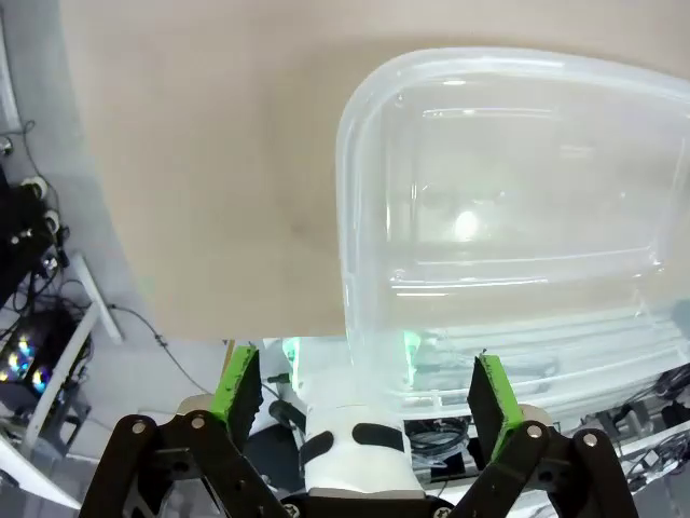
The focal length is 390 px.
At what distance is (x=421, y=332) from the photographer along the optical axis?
13.01 inches

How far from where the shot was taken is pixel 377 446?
347 millimetres

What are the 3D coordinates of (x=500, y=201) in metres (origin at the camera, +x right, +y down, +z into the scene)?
(0.109, -0.044, 0.257)

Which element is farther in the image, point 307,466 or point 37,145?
point 37,145

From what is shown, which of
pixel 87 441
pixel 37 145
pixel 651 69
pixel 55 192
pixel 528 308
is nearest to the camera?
pixel 651 69

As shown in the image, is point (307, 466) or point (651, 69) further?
point (307, 466)

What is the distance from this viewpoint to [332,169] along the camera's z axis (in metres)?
0.243

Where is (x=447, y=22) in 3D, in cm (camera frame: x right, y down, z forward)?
(5.8, -13.8, 18.8)

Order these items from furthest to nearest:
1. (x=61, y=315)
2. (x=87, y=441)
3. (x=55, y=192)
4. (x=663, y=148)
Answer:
1. (x=87, y=441)
2. (x=61, y=315)
3. (x=55, y=192)
4. (x=663, y=148)

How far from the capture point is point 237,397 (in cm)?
11.8

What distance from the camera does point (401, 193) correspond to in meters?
0.254

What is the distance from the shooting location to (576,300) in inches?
12.46

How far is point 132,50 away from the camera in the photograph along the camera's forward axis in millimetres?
188

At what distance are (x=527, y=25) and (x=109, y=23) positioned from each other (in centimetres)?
25.4

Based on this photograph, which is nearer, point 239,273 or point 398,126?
point 398,126

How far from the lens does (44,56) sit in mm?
860

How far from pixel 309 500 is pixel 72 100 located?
138.6 cm

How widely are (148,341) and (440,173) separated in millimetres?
1760

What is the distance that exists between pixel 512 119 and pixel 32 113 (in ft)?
4.850

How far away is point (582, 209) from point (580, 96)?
0.090 meters

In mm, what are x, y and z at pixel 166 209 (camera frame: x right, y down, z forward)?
(-127, -39, 256)

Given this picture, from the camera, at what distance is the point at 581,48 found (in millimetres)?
190

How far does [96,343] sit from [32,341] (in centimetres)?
35.0
